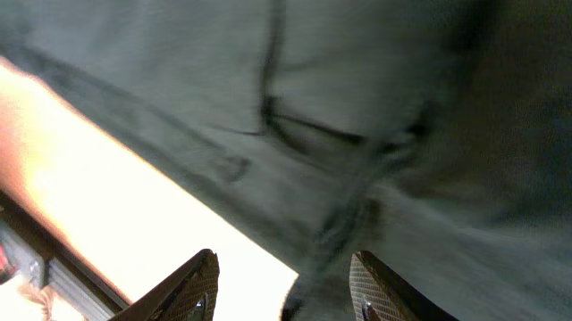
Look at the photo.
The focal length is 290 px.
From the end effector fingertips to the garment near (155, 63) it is 0.15 metres.
